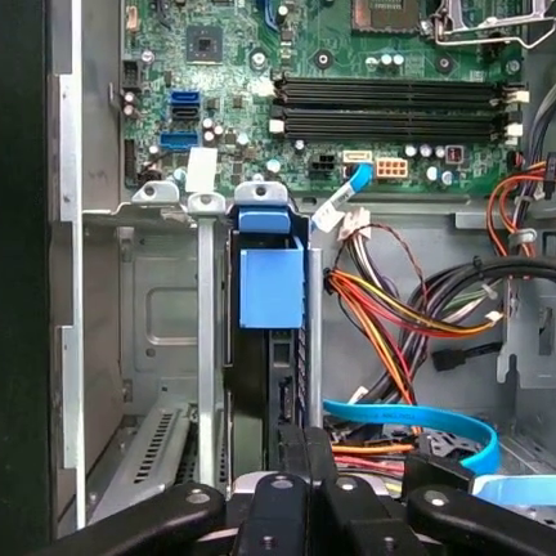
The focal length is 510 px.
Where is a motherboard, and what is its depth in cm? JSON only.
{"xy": [283, 54], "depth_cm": 30.7}
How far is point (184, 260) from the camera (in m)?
0.32
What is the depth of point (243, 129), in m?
0.31
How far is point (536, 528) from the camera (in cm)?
9.5
